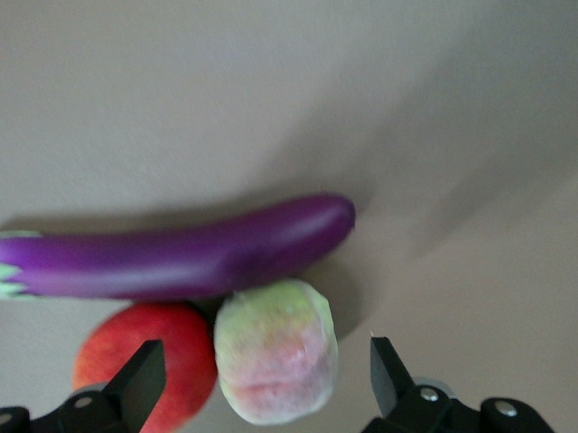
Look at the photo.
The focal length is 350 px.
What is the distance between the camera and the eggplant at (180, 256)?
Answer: 17.5 cm
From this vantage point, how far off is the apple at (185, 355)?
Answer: 17.5 cm
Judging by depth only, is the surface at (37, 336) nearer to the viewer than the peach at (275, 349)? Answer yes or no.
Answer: no
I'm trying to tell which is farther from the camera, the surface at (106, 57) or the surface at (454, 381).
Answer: the surface at (454, 381)
